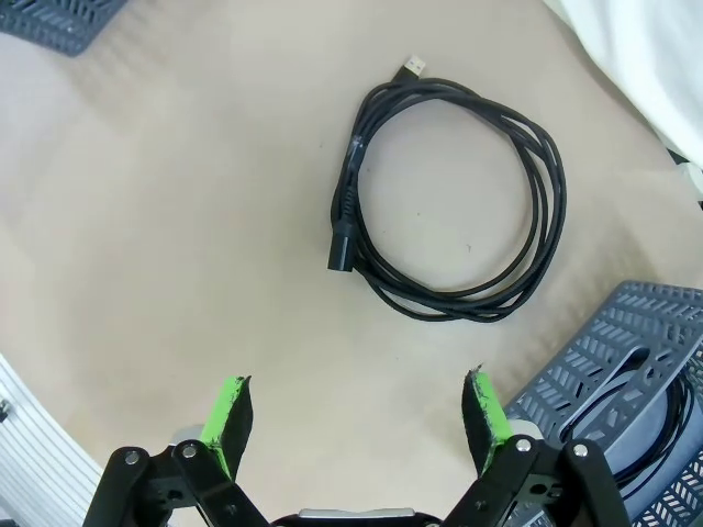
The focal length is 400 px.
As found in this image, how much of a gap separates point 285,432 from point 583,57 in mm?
396

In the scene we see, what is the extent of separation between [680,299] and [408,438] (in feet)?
0.76

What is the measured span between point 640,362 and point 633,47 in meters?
0.23

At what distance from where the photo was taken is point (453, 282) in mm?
281

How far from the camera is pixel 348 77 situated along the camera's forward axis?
0.26 metres

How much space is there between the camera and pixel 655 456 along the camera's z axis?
0.30m

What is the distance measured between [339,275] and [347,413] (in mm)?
109

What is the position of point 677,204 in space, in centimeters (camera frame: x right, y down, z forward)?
(29.7, -6.1, 27.0)

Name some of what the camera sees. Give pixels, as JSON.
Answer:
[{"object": "whole cable", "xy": [452, 210]}]

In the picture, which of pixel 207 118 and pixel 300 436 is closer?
pixel 207 118

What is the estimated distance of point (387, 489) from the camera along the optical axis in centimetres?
30.6

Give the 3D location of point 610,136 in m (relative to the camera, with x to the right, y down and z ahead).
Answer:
(0.213, -0.111, 0.264)

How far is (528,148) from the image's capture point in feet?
0.81

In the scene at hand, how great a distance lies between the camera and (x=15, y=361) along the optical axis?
0.977ft

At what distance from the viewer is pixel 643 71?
8.56 inches

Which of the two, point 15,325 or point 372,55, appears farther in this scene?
point 15,325

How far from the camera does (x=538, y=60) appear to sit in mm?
258
